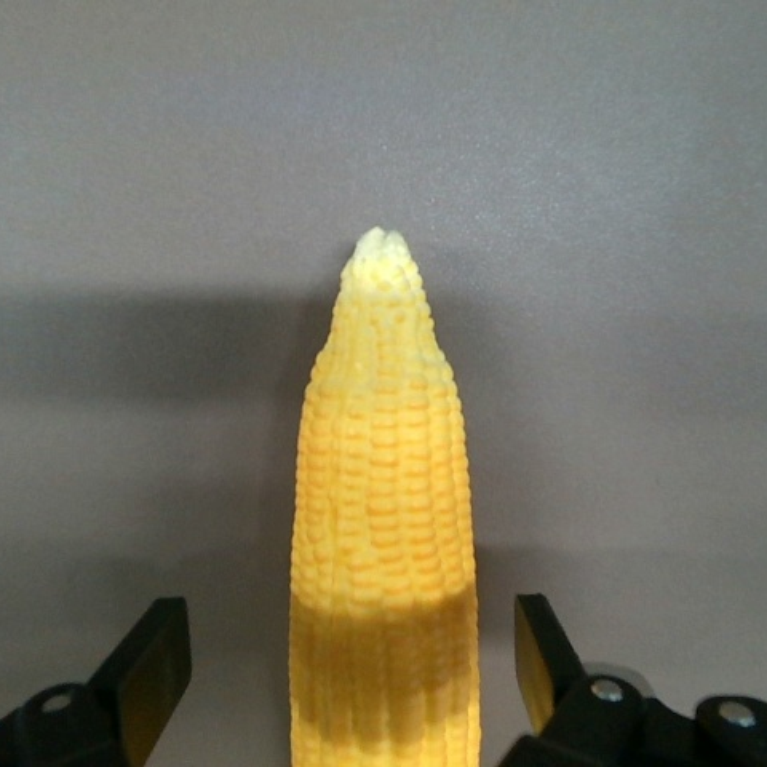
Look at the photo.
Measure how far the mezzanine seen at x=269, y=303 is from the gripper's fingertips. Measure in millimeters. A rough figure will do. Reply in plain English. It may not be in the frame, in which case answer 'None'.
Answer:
None
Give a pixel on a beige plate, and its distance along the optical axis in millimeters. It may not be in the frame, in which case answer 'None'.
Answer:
None
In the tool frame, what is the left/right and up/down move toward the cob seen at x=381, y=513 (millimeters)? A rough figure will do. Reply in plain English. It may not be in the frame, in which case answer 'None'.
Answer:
Roughly 8 mm to the right and 37 mm up.
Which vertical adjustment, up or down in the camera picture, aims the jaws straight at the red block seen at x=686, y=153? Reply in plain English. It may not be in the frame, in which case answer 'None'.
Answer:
None
